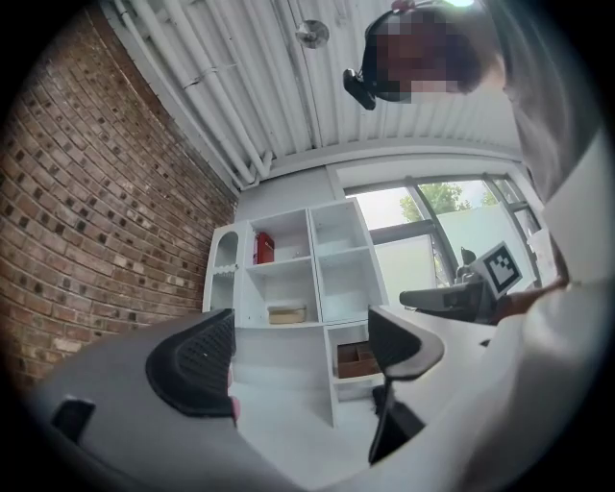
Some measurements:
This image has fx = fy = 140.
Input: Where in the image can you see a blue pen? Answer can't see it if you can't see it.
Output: can't see it
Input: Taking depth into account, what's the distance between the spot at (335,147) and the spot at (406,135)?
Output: 0.93 m
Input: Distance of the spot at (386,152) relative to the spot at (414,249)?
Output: 1.11 m
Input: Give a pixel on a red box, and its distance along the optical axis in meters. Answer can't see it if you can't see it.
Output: (262,248), 0.91 m
